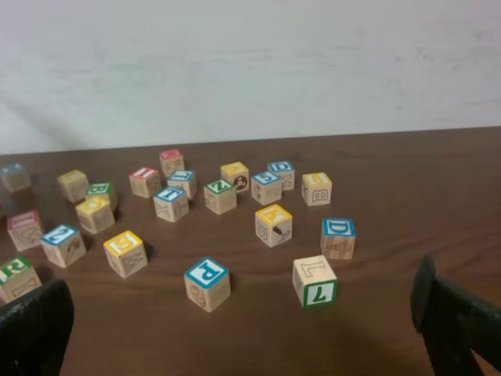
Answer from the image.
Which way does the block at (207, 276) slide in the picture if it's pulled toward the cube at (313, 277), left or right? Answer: right
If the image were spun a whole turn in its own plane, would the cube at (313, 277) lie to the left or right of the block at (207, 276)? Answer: right
